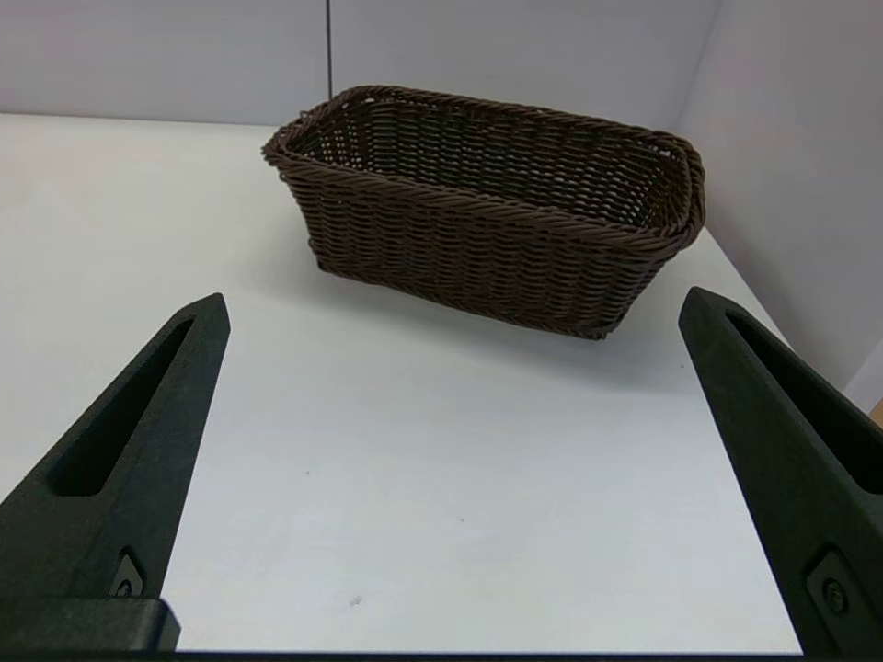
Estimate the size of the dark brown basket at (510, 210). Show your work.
Physical size ≈ 25.3 cm
Edge pixels: (279, 169), (687, 246)
Size in pixels = √((687 − 279)² + (246 − 169)²) = 415 px
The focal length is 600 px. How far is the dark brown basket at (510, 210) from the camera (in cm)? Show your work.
Depth = focal length × physical size / size in pixels = 600 × 25.3 / 415 = 36.6 cm
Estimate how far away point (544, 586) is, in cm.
27.2
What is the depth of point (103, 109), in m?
0.705
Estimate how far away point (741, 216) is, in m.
0.540
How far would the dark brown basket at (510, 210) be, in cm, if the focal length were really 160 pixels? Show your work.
Depth = focal length × physical size / size in pixels = 160 × 25.3 / 415 = 9.8 cm
